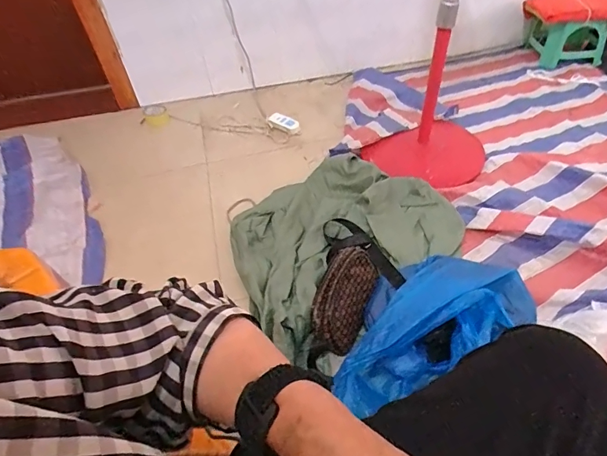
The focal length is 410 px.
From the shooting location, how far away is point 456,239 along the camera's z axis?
113.0 cm

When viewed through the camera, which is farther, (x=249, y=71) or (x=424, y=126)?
(x=249, y=71)

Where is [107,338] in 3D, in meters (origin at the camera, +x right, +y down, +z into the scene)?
(-0.122, 0.069, 0.266)

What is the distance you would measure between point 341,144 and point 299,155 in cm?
18.3

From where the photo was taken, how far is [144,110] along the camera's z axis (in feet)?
6.96

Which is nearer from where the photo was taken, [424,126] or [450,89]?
[424,126]

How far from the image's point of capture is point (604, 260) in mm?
1009

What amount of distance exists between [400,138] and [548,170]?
482mm

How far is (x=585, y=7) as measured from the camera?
169.3 cm

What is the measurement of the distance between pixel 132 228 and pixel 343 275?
40.56 inches

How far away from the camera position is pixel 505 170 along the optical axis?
4.384 feet

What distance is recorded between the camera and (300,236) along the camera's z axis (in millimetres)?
1148

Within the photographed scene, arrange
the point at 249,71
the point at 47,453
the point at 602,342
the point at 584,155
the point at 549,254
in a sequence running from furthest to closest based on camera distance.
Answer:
the point at 249,71
the point at 584,155
the point at 549,254
the point at 602,342
the point at 47,453

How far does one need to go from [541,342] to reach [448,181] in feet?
3.20

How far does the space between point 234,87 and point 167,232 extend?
4.001 ft

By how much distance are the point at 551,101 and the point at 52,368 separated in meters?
1.92

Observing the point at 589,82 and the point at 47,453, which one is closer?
the point at 47,453

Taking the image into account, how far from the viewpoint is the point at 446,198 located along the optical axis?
3.926ft

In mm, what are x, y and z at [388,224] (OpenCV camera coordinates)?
(236, -9, 1129)

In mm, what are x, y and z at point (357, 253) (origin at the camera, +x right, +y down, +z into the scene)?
(122, 57, 926)

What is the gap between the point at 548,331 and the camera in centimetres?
41.7

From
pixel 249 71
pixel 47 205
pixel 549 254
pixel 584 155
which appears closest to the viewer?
pixel 549 254

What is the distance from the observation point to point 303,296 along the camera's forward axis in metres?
0.96
